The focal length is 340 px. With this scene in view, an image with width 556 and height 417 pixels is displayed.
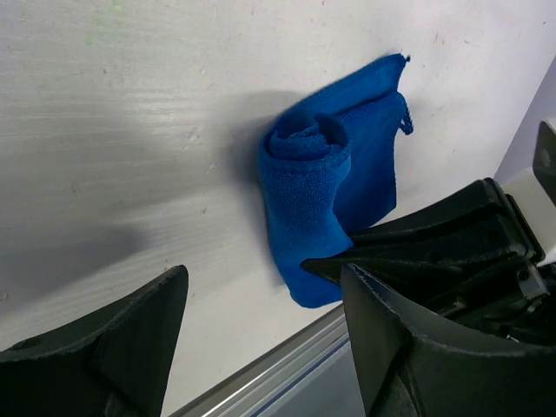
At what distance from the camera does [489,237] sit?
7.33 inches

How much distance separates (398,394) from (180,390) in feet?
0.649

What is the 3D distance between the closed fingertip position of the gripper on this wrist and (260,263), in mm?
81

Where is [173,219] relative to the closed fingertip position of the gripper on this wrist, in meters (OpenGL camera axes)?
(-0.044, 0.021, -0.013)

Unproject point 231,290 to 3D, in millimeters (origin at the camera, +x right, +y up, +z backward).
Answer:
(-34, -51, -220)

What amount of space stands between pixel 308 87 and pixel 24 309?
0.165m

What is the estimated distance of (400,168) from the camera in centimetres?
31.8

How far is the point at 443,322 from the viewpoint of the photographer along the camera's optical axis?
0.084 m

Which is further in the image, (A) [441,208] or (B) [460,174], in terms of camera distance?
(B) [460,174]

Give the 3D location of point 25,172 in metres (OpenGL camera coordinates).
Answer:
(-0.085, 0.013, -0.110)

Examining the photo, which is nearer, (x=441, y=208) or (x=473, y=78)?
(x=441, y=208)

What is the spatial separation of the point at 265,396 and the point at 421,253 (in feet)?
0.765

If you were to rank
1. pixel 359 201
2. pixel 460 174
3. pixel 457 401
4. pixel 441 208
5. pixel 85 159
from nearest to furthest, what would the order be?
pixel 457 401 < pixel 85 159 < pixel 441 208 < pixel 359 201 < pixel 460 174

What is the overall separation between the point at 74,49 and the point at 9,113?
0.090 ft

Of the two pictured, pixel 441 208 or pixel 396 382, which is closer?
pixel 396 382

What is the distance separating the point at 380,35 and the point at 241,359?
0.838 feet

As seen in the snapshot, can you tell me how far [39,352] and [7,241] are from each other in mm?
75

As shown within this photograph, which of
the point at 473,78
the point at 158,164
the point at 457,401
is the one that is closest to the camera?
the point at 457,401

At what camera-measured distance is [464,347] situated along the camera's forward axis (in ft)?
0.205

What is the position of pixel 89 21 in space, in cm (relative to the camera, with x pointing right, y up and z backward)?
(-6.0, 5.9, -10.3)

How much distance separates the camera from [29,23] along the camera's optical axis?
0.310ft

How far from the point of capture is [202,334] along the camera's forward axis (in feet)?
0.721

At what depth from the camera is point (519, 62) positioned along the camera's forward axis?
43.2 centimetres

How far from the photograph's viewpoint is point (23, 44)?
0.313 feet

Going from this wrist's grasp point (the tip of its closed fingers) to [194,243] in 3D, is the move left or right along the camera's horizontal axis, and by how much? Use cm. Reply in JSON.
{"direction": "left", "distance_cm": 3.9}

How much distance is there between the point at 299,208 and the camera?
0.592ft

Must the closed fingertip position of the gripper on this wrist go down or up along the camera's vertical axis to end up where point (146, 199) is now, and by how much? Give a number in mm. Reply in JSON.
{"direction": "up", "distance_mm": 30}
